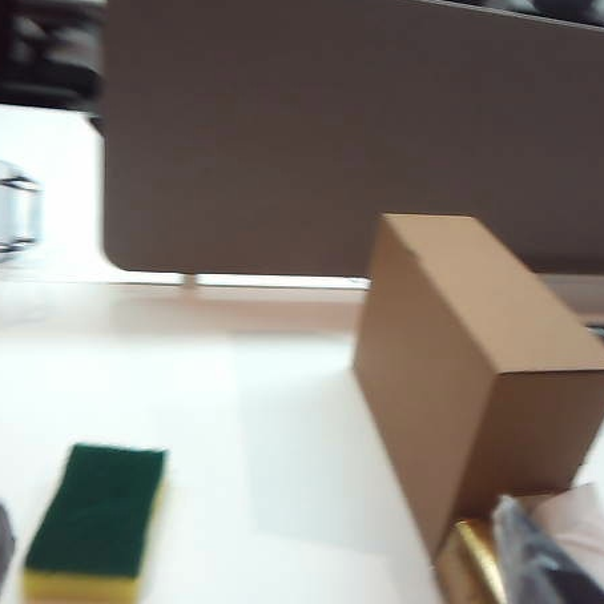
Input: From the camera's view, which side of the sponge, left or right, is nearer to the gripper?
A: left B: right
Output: B
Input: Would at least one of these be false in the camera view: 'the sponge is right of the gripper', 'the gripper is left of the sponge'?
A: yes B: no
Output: A
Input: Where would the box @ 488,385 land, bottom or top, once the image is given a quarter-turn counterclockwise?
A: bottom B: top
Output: B
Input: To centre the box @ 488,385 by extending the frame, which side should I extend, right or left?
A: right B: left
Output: A
